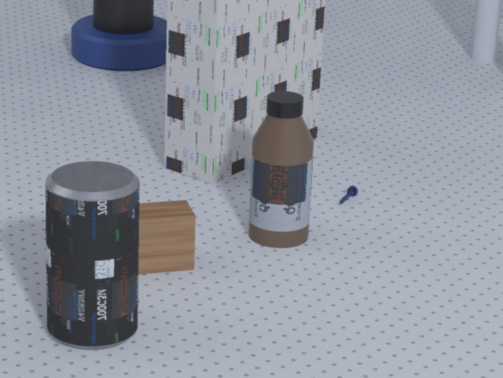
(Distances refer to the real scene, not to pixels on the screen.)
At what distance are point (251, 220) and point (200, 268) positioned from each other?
7.4 centimetres

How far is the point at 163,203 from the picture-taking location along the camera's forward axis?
4.218 feet

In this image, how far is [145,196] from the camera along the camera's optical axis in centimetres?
141.8

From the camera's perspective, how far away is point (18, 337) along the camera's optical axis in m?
1.168

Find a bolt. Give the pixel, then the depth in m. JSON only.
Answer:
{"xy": [350, 192], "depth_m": 1.428}

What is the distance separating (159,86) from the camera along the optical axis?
1693 millimetres

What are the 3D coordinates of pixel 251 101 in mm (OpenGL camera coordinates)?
(0, 79, -1463)

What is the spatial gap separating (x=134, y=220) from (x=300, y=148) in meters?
0.214

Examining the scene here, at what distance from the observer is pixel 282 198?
1311 mm

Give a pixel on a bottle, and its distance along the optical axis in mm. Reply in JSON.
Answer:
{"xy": [281, 174], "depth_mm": 1303}

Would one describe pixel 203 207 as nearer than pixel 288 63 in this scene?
Yes

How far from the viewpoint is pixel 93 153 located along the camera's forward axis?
1509mm

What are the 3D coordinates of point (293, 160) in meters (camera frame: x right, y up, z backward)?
(0.034, 0.023, -1.300)

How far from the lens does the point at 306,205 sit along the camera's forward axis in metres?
1.327

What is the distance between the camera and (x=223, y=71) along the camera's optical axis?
4.650 feet

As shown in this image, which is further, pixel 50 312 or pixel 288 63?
pixel 288 63

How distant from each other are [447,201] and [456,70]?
1.244 feet

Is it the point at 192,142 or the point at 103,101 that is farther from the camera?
the point at 103,101

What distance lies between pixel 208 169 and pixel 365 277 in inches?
8.89
